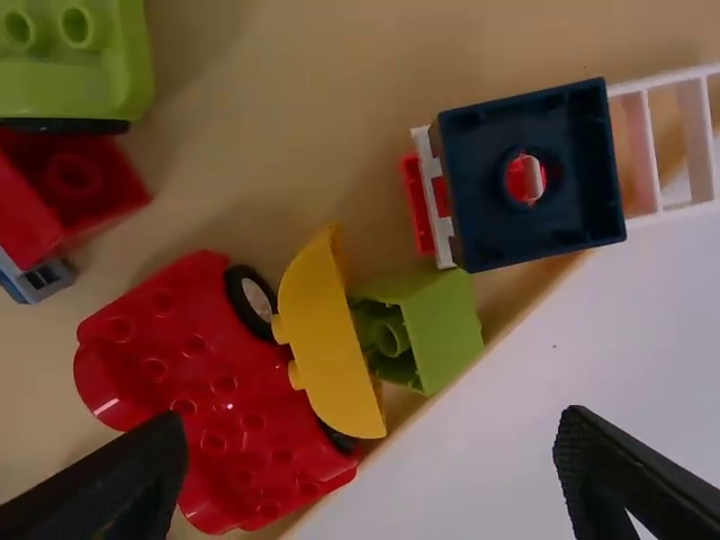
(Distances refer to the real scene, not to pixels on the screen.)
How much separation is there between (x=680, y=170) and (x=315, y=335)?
12.5cm

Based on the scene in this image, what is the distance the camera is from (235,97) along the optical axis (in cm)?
13.9

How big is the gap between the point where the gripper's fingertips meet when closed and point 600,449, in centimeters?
4.4

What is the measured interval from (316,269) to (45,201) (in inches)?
2.97

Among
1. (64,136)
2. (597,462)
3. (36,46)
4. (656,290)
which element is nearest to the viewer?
(597,462)

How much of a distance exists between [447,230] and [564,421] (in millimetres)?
58

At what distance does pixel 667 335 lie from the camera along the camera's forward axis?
16.3 centimetres

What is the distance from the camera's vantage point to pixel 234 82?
13.8 centimetres

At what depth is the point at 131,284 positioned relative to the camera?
0.156 m

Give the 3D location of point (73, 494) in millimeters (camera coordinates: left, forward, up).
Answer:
(41, 61, -31)

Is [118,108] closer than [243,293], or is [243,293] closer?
[118,108]

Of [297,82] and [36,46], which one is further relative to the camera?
[297,82]

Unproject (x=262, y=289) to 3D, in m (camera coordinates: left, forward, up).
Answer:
(0.036, 0.150, -0.005)

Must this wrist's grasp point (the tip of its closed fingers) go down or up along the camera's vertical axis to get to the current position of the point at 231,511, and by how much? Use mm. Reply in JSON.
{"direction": "down", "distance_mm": 47}

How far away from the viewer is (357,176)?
0.146 m

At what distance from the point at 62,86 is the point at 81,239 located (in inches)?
2.03

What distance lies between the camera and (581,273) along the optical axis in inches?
6.16

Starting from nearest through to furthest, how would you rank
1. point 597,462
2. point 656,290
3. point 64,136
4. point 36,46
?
point 597,462 < point 36,46 < point 64,136 < point 656,290

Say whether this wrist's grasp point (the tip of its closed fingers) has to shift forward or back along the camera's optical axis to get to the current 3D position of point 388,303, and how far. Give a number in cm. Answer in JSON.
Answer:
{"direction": "forward", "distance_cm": 3.6}

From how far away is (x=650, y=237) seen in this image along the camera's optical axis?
0.153m

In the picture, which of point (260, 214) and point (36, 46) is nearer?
point (36, 46)

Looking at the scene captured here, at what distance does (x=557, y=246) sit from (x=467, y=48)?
0.079 m

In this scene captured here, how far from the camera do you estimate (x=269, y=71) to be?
0.449 ft

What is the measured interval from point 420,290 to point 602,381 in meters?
0.092

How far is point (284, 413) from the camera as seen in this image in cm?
13.9

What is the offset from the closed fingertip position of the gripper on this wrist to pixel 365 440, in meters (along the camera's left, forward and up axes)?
(0.002, 0.065, -0.026)

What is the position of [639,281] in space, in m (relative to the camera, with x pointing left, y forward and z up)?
(-0.097, 0.157, -0.003)
